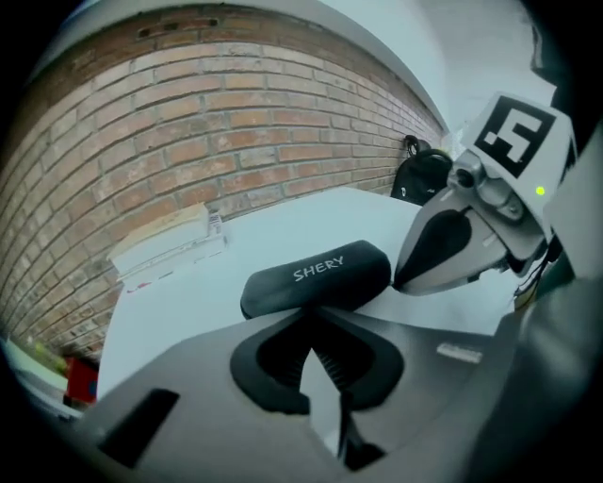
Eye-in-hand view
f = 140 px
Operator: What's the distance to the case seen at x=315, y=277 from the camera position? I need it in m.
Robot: 0.123
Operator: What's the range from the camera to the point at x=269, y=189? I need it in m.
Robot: 0.438
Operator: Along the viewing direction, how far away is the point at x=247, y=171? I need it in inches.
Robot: 14.8
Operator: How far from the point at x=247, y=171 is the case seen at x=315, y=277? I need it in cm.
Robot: 38.9
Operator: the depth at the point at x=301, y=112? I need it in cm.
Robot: 37.9
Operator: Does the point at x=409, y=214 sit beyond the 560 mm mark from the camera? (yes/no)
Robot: no
